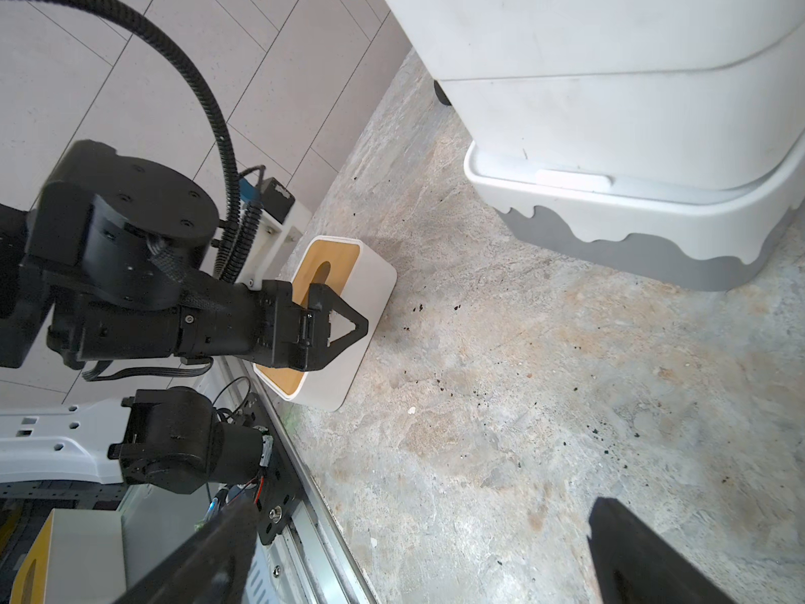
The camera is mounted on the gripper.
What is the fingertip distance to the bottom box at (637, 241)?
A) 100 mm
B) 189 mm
B
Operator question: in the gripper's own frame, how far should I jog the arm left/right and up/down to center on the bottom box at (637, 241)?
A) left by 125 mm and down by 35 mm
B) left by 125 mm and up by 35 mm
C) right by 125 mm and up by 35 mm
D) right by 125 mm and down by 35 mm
C
